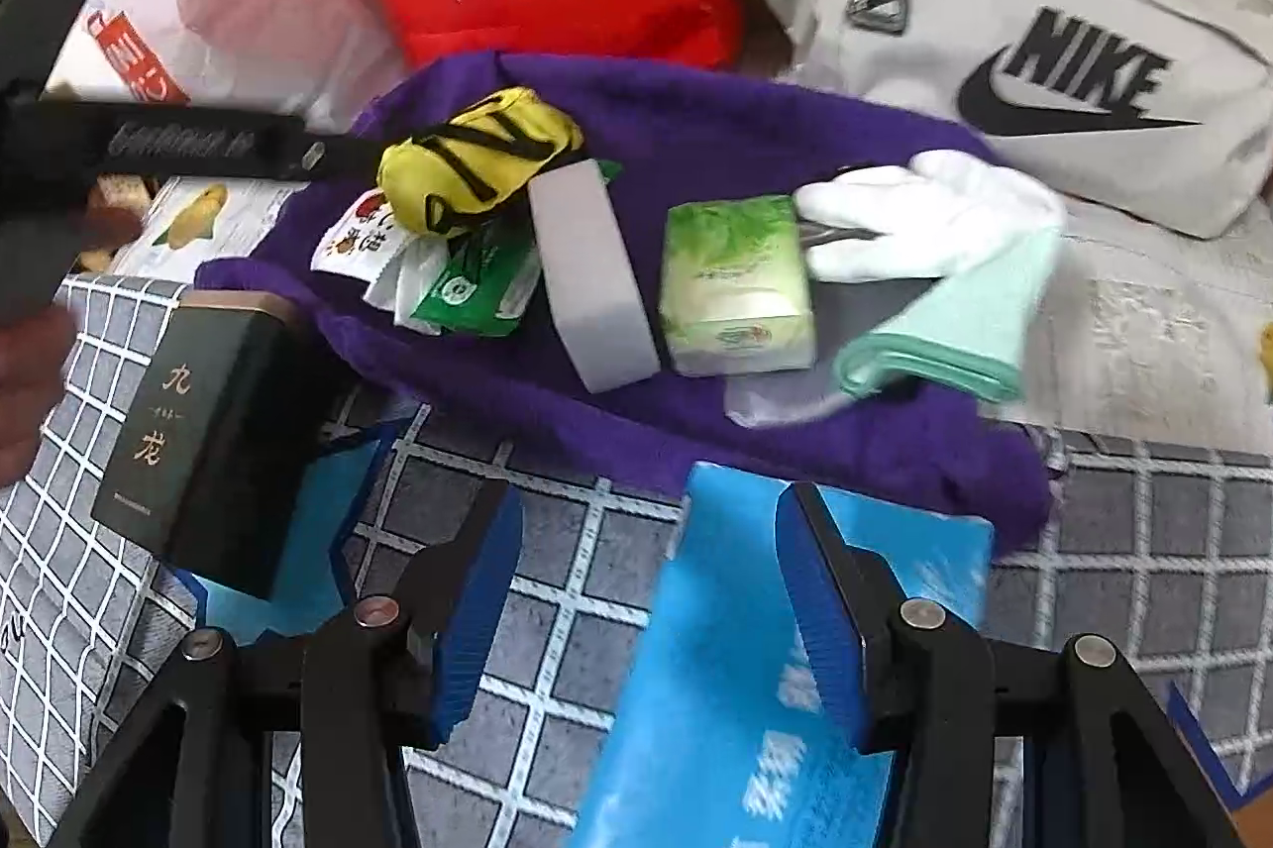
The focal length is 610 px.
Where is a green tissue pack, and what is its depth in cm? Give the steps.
Position in the image: (732, 302)
Edge pixels: (660, 294), (806, 280)
Size in pixels = √((806 − 660)² + (294 − 280)²) = 147 px
Actual size ≈ 5.7 cm
Depth = focal length × actual size / size in pixels = 610 × 5.7 / 147 = 23.7 cm
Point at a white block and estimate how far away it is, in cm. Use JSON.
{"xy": [594, 302], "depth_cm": 20.5}
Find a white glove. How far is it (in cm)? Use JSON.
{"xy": [941, 217], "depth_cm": 19.7}
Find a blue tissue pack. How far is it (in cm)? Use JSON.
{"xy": [726, 825], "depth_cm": 10.8}
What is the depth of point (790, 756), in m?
0.116
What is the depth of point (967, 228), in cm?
18.6
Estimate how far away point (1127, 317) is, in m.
0.231
